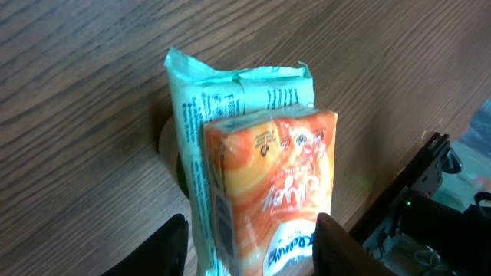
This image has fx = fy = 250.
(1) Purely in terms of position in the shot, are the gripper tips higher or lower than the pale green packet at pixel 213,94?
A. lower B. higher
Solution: A
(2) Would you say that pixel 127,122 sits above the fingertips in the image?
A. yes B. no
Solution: A
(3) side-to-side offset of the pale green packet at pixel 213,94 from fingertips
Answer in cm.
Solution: 1.3 centimeters to the left
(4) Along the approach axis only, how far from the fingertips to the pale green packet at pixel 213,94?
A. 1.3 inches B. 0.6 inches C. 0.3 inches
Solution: A
